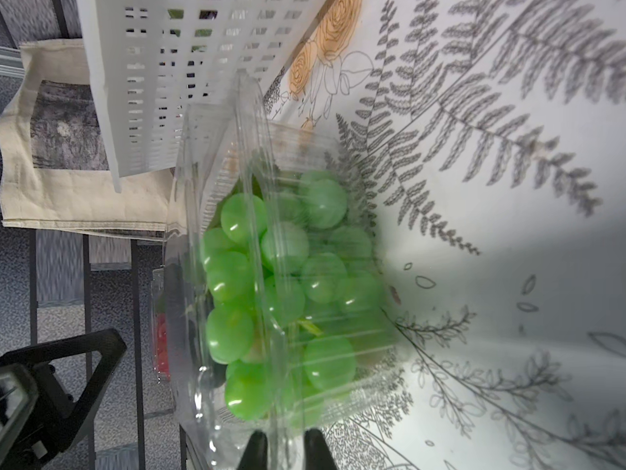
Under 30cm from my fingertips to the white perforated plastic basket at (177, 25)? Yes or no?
yes
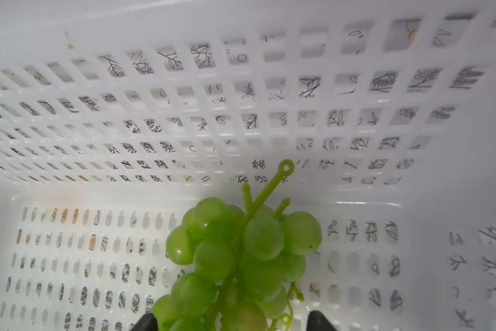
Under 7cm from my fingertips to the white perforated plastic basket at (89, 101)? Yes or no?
no
